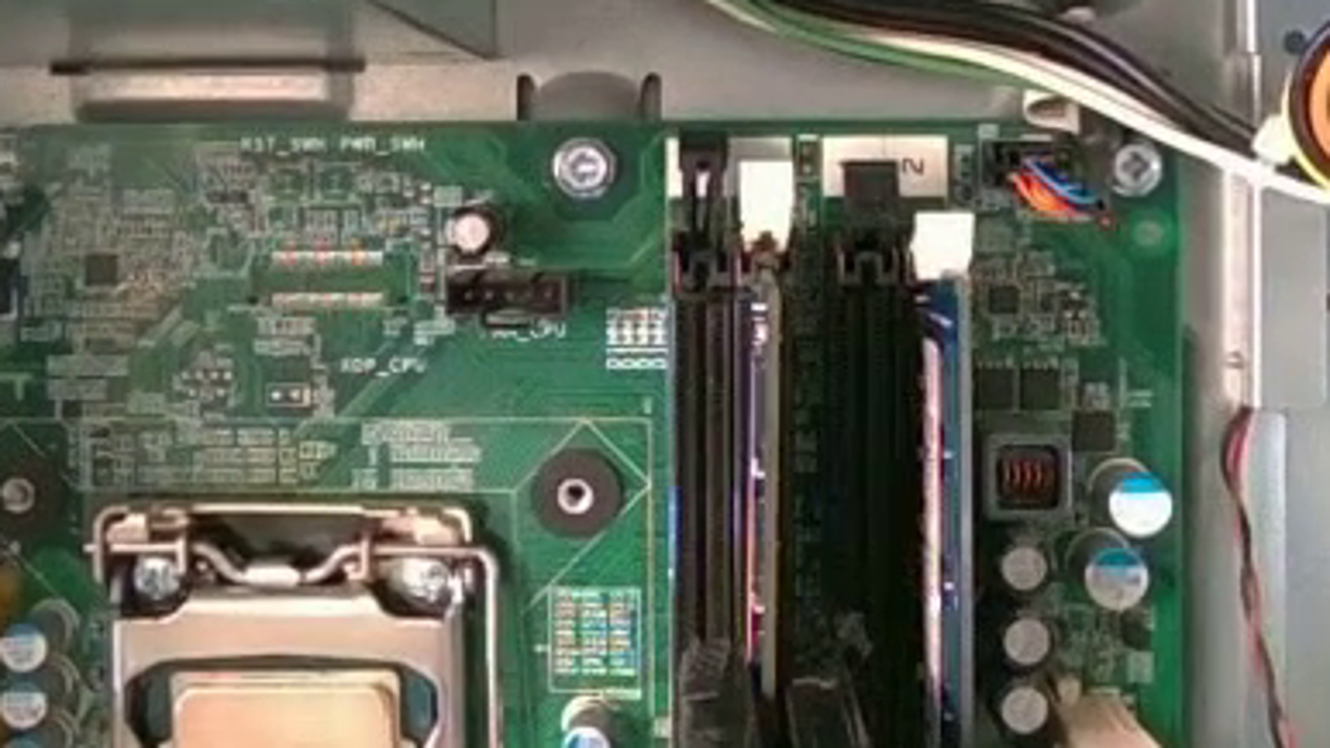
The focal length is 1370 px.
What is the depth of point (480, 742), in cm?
17.9
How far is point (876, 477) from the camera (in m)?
0.168
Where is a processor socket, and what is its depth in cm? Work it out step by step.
Pixel: (304, 673)
Endpoints: (114, 717), (496, 694)
Span in pixels = √((496 - 114)² + (717 - 694)²) = 383 px
Physical span ≈ 5.0 cm
Depth = focal length × physical span / span in pixels = 1370 × 5.0 / 383 = 17.9 cm
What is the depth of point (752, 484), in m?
0.158
